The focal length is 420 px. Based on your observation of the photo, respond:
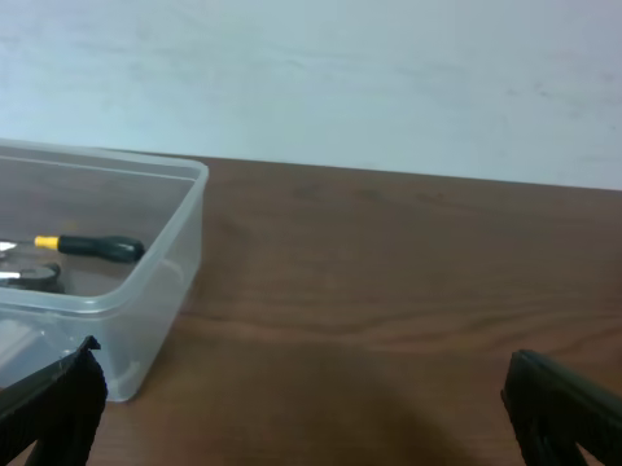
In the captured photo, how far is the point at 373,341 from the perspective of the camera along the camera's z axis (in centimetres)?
34.1

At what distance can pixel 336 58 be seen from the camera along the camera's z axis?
0.535 metres

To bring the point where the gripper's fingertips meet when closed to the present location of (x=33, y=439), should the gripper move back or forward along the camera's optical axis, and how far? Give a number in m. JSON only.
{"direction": "back", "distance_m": 0.021}

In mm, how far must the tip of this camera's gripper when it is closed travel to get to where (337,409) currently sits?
208

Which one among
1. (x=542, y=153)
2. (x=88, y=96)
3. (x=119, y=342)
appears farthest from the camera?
(x=542, y=153)

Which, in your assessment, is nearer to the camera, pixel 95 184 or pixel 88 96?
pixel 95 184

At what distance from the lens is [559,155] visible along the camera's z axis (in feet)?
2.039

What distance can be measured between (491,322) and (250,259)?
23.0 cm

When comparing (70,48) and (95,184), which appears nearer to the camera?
(95,184)

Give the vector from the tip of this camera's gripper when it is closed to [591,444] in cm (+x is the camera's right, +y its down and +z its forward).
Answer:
(4.7, -0.1, -2.7)

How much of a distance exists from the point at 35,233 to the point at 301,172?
0.335 meters

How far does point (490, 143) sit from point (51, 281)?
570mm

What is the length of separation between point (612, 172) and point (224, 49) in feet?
1.934

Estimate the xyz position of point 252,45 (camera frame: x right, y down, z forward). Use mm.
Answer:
(-74, -233, 519)

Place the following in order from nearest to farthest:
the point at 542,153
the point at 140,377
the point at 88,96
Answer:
the point at 140,377 < the point at 88,96 < the point at 542,153

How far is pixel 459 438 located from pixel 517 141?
0.470 m

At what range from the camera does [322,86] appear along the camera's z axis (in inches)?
21.76

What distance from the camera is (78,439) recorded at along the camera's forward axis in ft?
0.282

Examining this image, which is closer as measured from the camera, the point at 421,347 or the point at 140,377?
the point at 140,377

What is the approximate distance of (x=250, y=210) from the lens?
0.498 metres

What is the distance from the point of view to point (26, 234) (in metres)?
0.406

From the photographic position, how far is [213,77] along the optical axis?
538 mm

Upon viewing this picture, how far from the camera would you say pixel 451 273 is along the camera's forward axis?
43.0cm

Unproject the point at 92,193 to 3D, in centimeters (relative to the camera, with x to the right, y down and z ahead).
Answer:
(-19.6, -3.5, 37.1)

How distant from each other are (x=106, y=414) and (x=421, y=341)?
23.7 centimetres

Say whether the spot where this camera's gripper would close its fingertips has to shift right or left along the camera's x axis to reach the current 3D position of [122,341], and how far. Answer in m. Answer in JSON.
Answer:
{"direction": "left", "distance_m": 0.106}

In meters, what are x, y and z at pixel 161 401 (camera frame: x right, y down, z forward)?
(-0.099, 0.112, 0.275)
